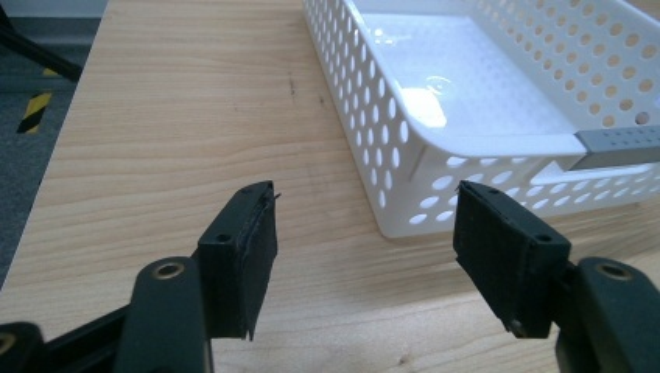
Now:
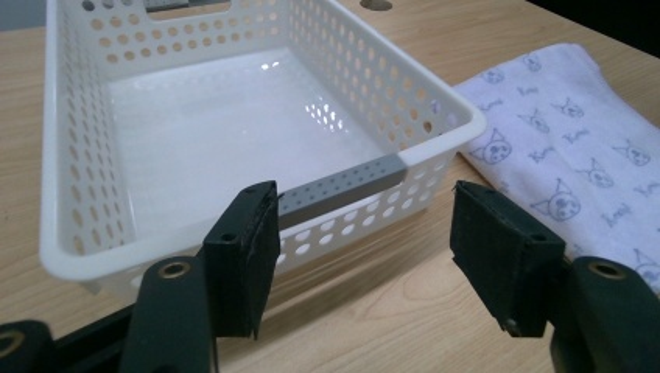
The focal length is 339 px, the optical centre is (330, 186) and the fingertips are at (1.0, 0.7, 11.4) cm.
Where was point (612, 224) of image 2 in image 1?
out of view
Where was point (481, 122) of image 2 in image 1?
out of view
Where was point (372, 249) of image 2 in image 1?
[584, 226]
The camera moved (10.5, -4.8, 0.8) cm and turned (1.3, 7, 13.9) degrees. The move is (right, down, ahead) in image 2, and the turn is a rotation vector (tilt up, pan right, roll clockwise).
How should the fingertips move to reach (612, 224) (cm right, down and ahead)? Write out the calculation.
Match in image 1: out of view, so can't triangulate
Depth by eye: about 21.6 cm
Right of the camera: about 18.2 cm
Down from the camera: about 2.4 cm
Offset = (right, down, depth) - fingertips = (18.2, 2.4, 21.6) - (1.0, 0.7, 11.4) = (17.2, 1.7, 10.2) cm
Between the fingers? no
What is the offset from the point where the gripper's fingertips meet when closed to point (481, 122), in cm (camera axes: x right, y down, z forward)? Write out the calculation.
Match in image 1: out of view, so can't triangulate
Depth by eye: about 18.2 cm
Right of the camera = (x - centre x) * depth / focal length = (481 - 330) * 18.2 / 339 = 8.1 cm
Down from the camera = (y - centre y) * depth / focal length = (122 - 186) * 18.2 / 339 = -3.4 cm
Offset = (right, down, depth) - fingertips = (8.1, -3.4, 18.2) - (1.0, 0.7, 11.4) = (7.1, -4.1, 6.8) cm
Between the fingers? no
